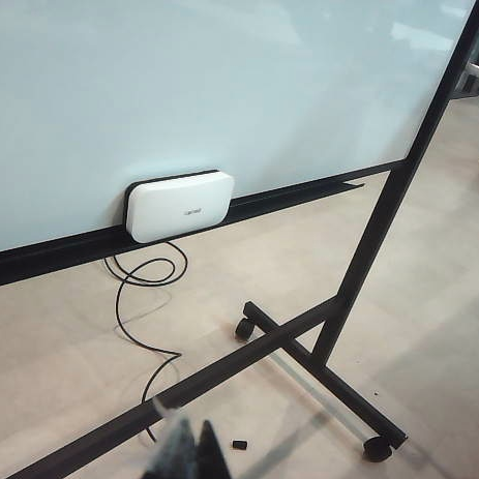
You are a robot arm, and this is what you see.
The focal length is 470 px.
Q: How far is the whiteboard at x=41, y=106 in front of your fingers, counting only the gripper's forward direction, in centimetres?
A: 30.2 centimetres
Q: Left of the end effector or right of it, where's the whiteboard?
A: left
